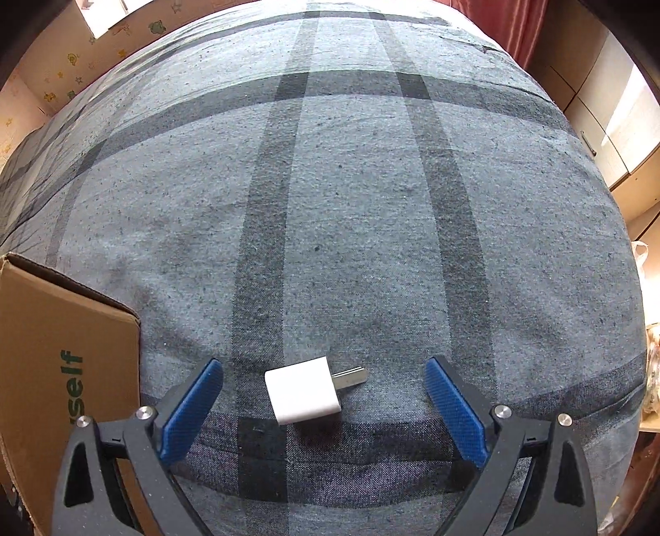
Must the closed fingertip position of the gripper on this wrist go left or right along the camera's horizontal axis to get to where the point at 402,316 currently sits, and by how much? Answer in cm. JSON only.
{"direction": "right", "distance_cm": 3.8}

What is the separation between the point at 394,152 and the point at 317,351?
0.138 metres

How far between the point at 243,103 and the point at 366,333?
22.7cm

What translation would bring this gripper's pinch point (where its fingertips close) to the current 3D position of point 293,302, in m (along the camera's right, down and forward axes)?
(-0.018, -0.028, 0.004)

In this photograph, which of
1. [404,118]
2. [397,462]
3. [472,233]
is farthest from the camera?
[404,118]

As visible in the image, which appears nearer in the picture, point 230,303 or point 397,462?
point 397,462

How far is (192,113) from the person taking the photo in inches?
7.57

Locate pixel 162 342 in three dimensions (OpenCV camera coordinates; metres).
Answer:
(-0.102, 0.035, 0.134)

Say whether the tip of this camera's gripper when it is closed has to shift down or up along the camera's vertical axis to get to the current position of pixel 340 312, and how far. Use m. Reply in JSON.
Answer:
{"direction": "up", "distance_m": 0.023}

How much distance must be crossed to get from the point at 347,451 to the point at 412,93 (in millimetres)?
275

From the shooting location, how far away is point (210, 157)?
168 mm

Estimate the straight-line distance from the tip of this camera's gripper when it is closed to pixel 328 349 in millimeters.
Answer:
6

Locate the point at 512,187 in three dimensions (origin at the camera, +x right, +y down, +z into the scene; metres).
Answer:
(0.137, -0.072, 0.139)

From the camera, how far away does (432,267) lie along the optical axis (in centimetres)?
13.1

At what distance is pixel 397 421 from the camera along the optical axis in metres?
0.111

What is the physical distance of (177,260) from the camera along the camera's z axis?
14.6 cm

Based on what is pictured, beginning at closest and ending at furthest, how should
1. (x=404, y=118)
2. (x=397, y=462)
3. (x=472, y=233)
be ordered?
1. (x=397, y=462)
2. (x=472, y=233)
3. (x=404, y=118)

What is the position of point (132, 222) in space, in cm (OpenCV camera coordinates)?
(-15.9, -5.2, 16.1)

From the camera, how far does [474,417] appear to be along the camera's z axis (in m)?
0.065

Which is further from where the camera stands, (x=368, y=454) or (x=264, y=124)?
(x=264, y=124)

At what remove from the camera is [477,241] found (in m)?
0.131

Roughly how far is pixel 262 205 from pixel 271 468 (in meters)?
0.156

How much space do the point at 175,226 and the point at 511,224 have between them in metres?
0.230

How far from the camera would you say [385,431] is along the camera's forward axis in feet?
0.364

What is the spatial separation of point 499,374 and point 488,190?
0.120 metres

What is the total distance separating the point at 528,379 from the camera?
4.17 inches

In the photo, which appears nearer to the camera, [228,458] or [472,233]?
[228,458]
